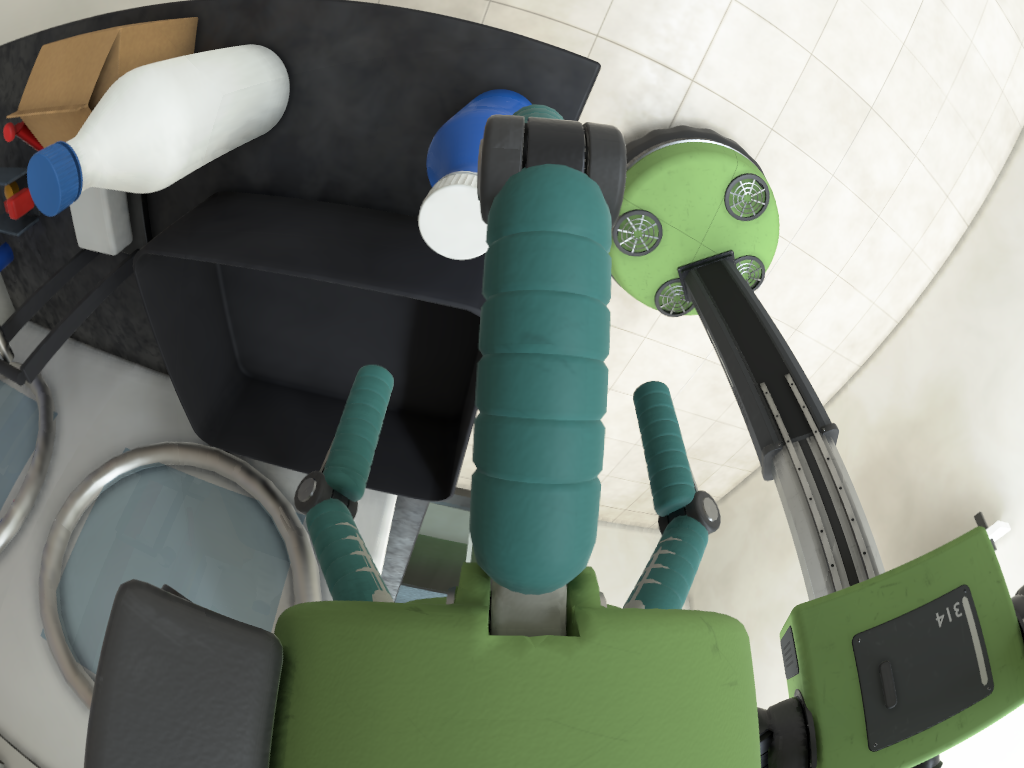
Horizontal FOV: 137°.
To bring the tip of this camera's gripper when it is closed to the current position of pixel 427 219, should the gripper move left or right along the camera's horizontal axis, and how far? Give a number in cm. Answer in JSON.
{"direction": "left", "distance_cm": 3.6}

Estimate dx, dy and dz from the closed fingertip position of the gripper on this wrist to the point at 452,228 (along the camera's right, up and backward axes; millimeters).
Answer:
(-26, 43, -34)

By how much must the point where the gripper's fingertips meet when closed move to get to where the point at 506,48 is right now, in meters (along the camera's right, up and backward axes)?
(-0.007, 0.263, -0.153)

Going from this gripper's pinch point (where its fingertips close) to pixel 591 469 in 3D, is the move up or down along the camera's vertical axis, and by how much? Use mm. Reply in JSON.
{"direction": "down", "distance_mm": 28}

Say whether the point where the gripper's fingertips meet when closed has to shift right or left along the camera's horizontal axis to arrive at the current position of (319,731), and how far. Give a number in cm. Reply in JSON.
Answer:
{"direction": "left", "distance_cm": 2.2}

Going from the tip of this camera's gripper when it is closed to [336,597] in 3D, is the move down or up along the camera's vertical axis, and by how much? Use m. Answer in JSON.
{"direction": "down", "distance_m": 0.070}

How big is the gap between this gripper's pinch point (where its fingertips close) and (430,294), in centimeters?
19.5

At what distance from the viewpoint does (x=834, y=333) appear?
1.484 metres

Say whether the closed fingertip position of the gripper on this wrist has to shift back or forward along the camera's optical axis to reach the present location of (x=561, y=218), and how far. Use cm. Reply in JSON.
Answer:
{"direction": "back", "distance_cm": 9.1}

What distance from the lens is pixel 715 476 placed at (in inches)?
87.99

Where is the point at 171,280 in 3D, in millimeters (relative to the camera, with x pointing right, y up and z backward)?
(-363, 110, -345)

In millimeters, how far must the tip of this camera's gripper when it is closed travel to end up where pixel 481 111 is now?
151

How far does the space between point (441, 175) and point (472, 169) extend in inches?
0.96

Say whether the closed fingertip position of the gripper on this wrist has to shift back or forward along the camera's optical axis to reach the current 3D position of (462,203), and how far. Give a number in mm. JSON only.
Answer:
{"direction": "forward", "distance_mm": 26}

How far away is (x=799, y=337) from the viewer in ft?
4.982

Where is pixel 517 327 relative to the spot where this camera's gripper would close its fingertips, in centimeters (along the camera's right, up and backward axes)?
(-0.2, -1.5, 9.0)

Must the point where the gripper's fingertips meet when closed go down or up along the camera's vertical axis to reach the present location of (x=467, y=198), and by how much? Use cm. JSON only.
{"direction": "up", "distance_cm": 5.2}

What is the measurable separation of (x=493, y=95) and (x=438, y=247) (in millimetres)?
183

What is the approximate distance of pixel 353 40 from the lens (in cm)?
27.3
